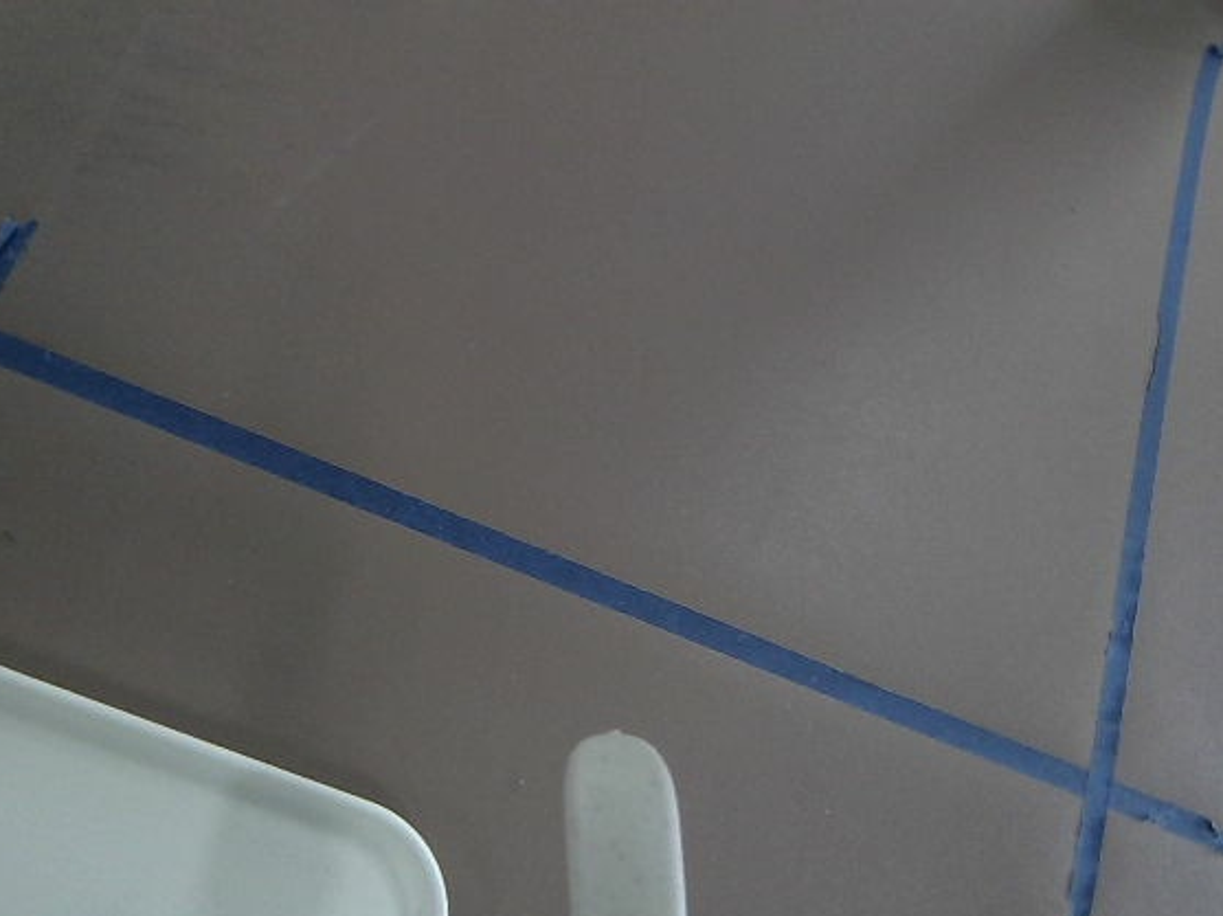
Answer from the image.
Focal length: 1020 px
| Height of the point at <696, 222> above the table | 0.0 cm |
